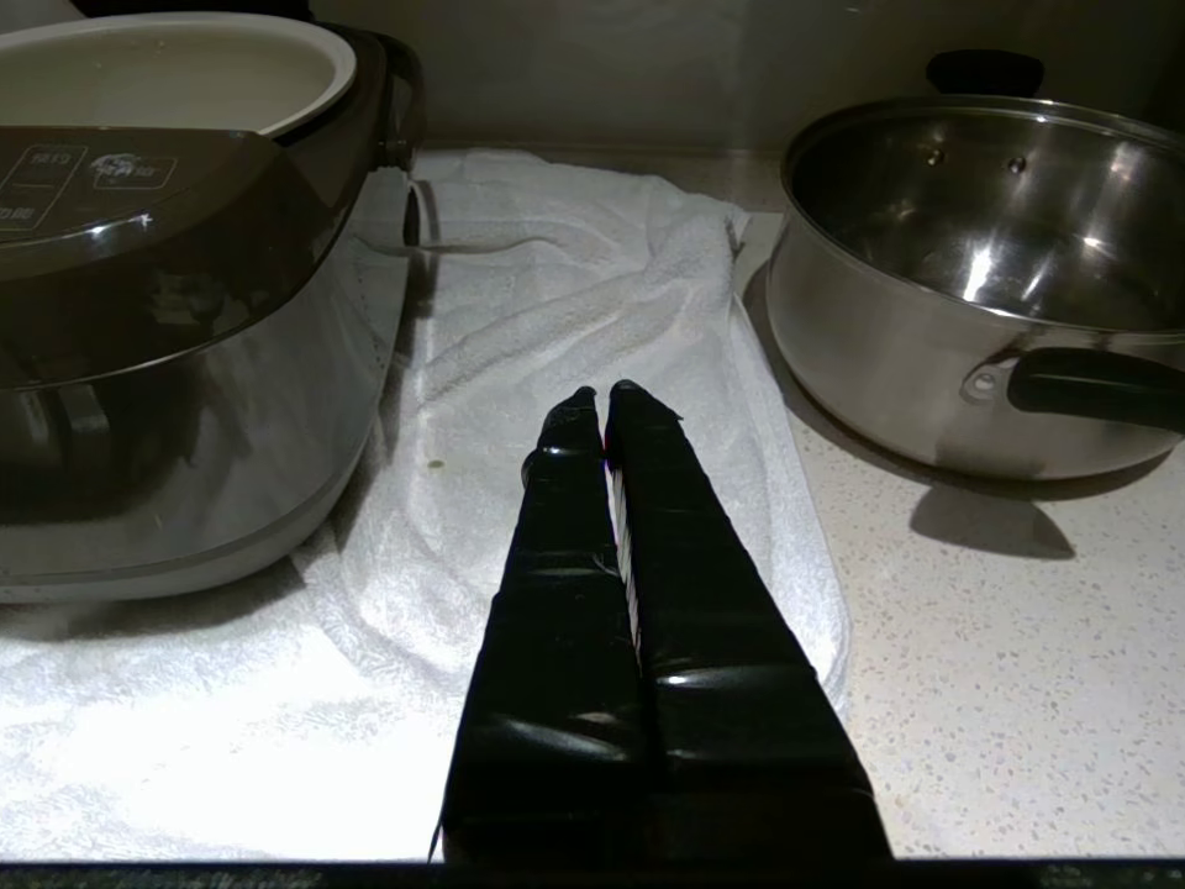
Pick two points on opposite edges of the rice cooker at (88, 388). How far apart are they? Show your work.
Actual span ≈ 17.0 cm
Opposite edges: (88, 126), (88, 598)
Apparent span = 598 - 126 = 472 px
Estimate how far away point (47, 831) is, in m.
0.291
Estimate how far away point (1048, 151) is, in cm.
46.5
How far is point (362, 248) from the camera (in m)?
0.336
